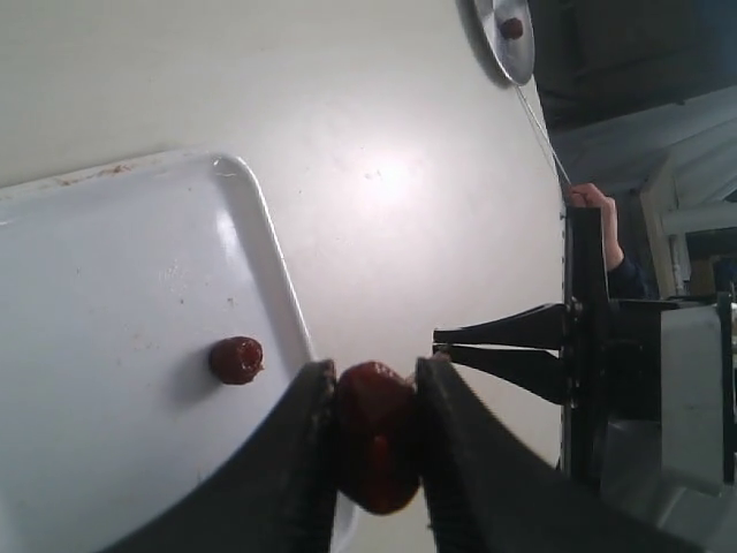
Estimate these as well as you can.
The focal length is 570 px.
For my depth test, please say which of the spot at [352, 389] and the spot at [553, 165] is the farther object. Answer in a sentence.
Of the pair the spot at [352, 389] and the spot at [553, 165], the one farther out is the spot at [553, 165].
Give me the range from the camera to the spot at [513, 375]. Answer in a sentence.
The spot at [513, 375] lies at roughly 308 mm from the camera.
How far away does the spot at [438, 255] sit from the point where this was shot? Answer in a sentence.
From where the picture was taken, the spot at [438, 255] is about 527 mm away.
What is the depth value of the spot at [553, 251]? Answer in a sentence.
The picture puts the spot at [553, 251] at a depth of 809 mm.
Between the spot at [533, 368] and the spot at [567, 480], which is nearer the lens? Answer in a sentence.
Checking the spot at [567, 480] against the spot at [533, 368], the one with less depth is the spot at [567, 480].
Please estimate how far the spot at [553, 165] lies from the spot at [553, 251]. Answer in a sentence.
Measured point to point, the spot at [553, 165] and the spot at [553, 251] are 139 mm apart.
